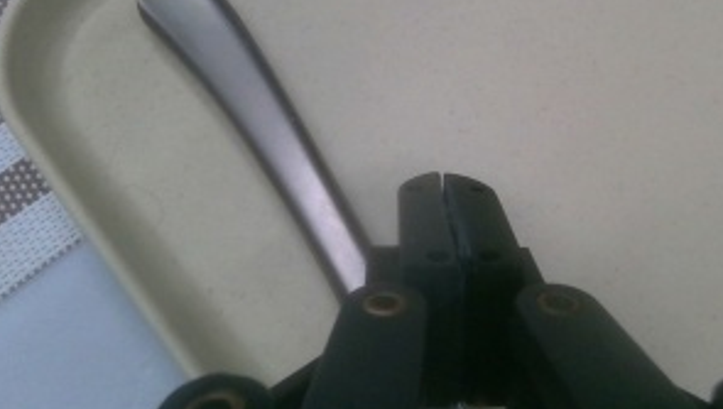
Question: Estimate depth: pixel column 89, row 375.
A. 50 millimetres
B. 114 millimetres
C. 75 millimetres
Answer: B

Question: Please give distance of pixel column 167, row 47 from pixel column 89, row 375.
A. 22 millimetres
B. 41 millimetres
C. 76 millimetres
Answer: C

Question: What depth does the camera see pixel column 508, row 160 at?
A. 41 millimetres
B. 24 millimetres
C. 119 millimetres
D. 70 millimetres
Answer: C

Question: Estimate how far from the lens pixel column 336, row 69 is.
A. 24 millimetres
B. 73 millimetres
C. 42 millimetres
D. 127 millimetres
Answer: D

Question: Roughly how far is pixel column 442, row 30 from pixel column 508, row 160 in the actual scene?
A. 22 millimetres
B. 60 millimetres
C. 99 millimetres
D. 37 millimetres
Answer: D

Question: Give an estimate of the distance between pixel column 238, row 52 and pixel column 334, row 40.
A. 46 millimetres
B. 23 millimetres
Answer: B

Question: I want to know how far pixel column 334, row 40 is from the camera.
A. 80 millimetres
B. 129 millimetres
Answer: B

